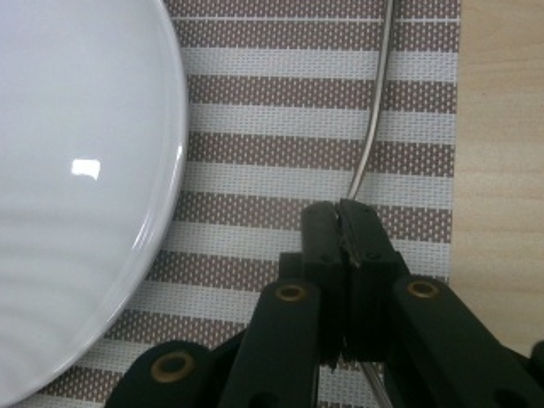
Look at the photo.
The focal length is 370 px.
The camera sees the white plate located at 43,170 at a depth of 14.8 cm.
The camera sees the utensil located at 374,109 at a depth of 12.9 cm.
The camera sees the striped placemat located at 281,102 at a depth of 13.7 cm.
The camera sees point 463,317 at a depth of 6.0 cm.
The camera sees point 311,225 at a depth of 9.1 cm.
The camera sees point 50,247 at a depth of 14.3 cm.
